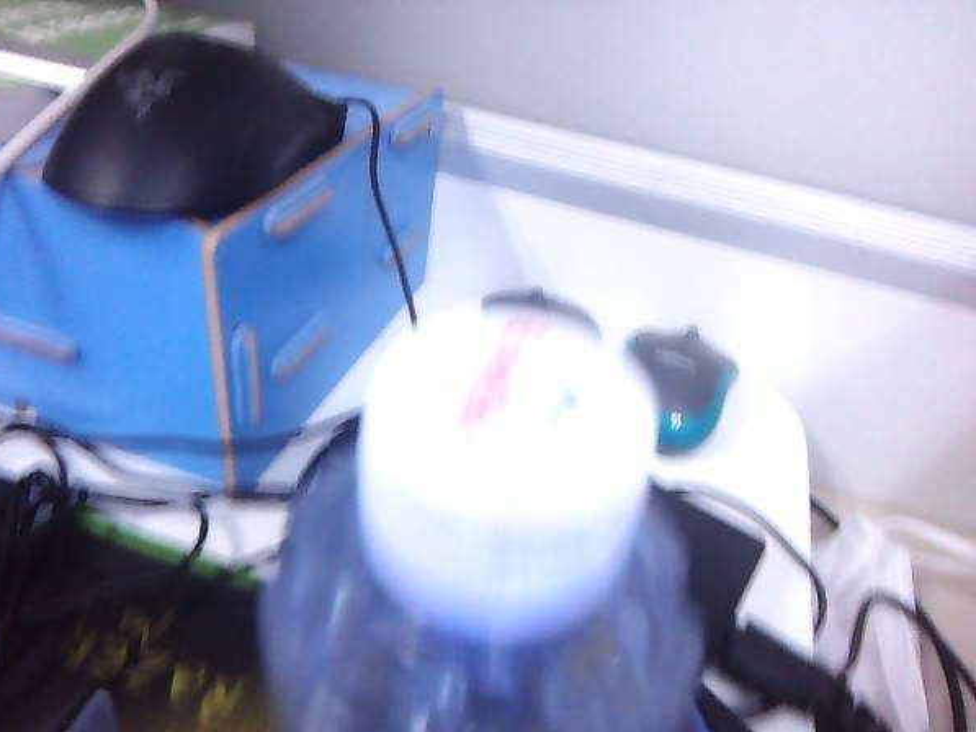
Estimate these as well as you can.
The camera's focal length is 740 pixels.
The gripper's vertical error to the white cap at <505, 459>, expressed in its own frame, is 0.037 m up.
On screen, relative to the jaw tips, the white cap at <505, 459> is higher.
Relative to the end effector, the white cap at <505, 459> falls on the right.
